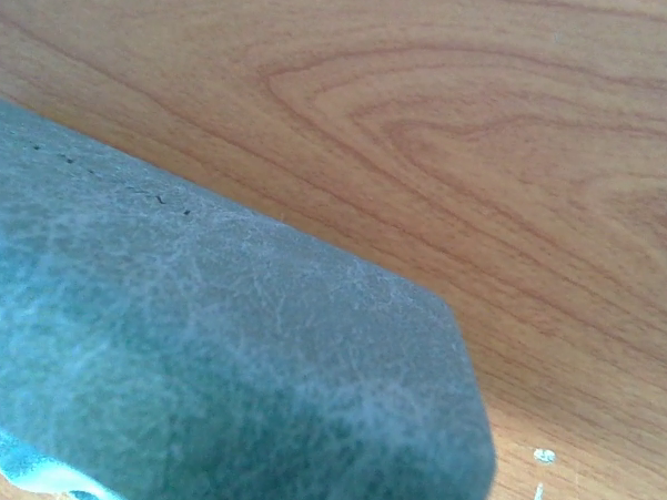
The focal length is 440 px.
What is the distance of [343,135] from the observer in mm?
109

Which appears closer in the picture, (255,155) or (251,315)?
(251,315)

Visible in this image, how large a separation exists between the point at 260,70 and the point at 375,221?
0.161ft

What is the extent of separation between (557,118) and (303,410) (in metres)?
0.090

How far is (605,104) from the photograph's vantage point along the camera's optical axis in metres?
0.096

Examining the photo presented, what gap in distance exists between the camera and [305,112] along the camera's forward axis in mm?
110

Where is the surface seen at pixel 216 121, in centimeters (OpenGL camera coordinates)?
(-3.1, 3.4, -11.5)

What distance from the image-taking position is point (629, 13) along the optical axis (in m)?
0.094

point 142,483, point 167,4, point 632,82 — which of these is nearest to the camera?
point 142,483

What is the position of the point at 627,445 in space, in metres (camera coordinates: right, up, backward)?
(0.069, -0.046, -0.101)

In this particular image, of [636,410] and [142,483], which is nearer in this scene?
[142,483]

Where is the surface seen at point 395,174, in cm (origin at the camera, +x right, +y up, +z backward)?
(1.5, 1.9, -10.7)

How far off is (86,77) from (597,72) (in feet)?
0.435

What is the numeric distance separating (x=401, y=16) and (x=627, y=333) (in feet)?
0.302

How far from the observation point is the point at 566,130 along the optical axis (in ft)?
0.323

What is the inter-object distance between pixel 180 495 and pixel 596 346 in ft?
0.318

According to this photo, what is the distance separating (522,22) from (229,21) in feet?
0.238

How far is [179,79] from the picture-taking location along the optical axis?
117mm

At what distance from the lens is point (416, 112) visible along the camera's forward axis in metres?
0.105

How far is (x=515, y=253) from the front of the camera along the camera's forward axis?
10.3 centimetres

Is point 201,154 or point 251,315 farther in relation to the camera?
point 201,154

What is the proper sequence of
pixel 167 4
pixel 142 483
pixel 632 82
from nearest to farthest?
pixel 142 483 < pixel 632 82 < pixel 167 4

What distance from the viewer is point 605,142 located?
0.097 metres
